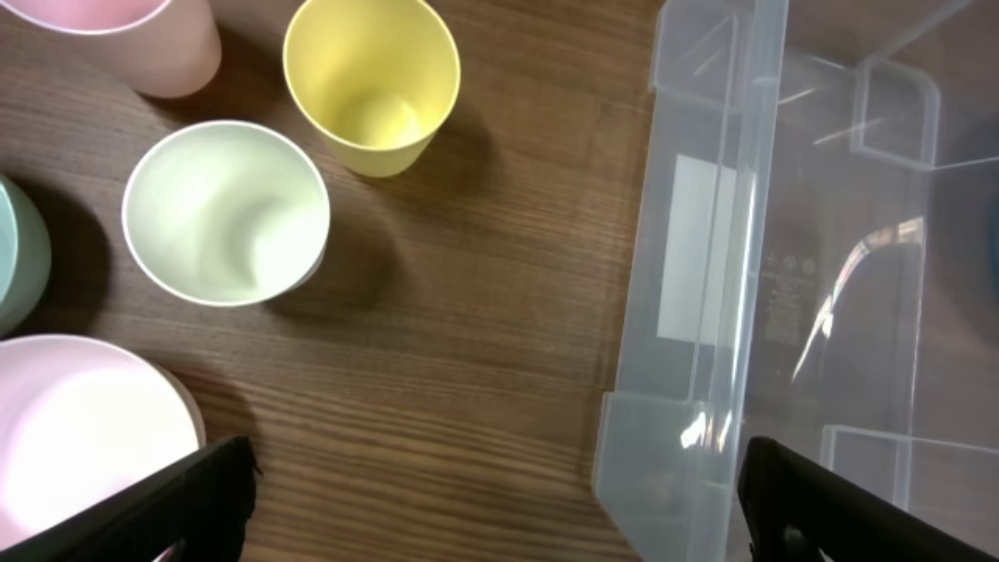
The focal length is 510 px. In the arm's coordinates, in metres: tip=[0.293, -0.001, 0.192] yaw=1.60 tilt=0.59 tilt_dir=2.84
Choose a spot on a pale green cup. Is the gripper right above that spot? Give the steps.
Pale green cup: at (25, 248)
Where the gripper would land: (422, 371)
Offset right in the image ~ -0.182 m
Offset up in the image ~ 0.057 m
Image right, in the arm's axes = (cos(yaw), sin(yaw)) = (cos(1.60), sin(1.60)) = (-0.029, 1.000)
Image up, in the arm's axes = (-sin(yaw), cos(yaw)) = (-1.000, -0.029)
Move = offset right * image right + offset up * image up = -0.182 * (-0.029, 1.000) + 0.057 * (-1.000, -0.029) = (-0.052, -0.184) m
Goal = tip + move = (0.293, -0.001) + (-0.052, -0.184) = (0.241, -0.185) m
Distance to move = sqrt((-0.052)**2 + (-0.184)**2) = 0.191 m
Lined up (within 0.02 m)? 0.191 >= 0.02, so no
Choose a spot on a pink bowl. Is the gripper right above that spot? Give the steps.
Pink bowl: at (99, 412)
Where the gripper would land: (422, 371)
Offset right in the image ~ -0.167 m
Offset up in the image ~ -0.021 m
Image right, in the arm's axes = (cos(yaw), sin(yaw)) = (cos(1.60), sin(1.60)) = (-0.029, 1.000)
Image up, in the arm's axes = (-sin(yaw), cos(yaw)) = (-1.000, -0.029)
Move = offset right * image right + offset up * image up = -0.167 * (-0.029, 1.000) + (-0.021) * (-1.000, -0.029) = (0.026, -0.166) m
Goal = tip + move = (0.293, -0.001) + (0.026, -0.166) = (0.319, -0.167) m
Distance to move = sqrt(0.026**2 + (-0.166)**2) = 0.168 m
Lined up (within 0.02 m)? 0.168 >= 0.02, so no
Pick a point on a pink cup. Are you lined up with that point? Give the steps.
Pink cup: at (147, 39)
Where the gripper would land: (422, 371)
Offset right in the image ~ -0.126 m
Offset up in the image ~ 0.145 m
Image right, in the arm's axes = (cos(yaw), sin(yaw)) = (cos(1.60), sin(1.60)) = (-0.029, 1.000)
Image up, in the arm's axes = (-sin(yaw), cos(yaw)) = (-1.000, -0.029)
Move = offset right * image right + offset up * image up = -0.126 * (-0.029, 1.000) + 0.145 * (-1.000, -0.029) = (-0.141, -0.130) m
Goal = tip + move = (0.293, -0.001) + (-0.141, -0.130) = (0.152, -0.131) m
Distance to move = sqrt((-0.141)**2 + (-0.130)**2) = 0.192 m
Lined up (within 0.02 m)? 0.192 >= 0.02, so no
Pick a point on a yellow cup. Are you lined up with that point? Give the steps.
Yellow cup: at (372, 67)
Where the gripper would land: (422, 371)
Offset right in the image ~ -0.035 m
Offset up in the image ~ 0.169 m
Image right, in the arm's axes = (cos(yaw), sin(yaw)) = (cos(1.60), sin(1.60)) = (-0.029, 1.000)
Image up, in the arm's axes = (-sin(yaw), cos(yaw)) = (-1.000, -0.029)
Move = offset right * image right + offset up * image up = -0.035 * (-0.029, 1.000) + 0.169 * (-1.000, -0.029) = (-0.168, -0.040) m
Goal = tip + move = (0.293, -0.001) + (-0.168, -0.040) = (0.125, -0.041) m
Distance to move = sqrt((-0.168)**2 + (-0.040)**2) = 0.173 m
Lined up (within 0.02 m)? 0.173 >= 0.02, so no
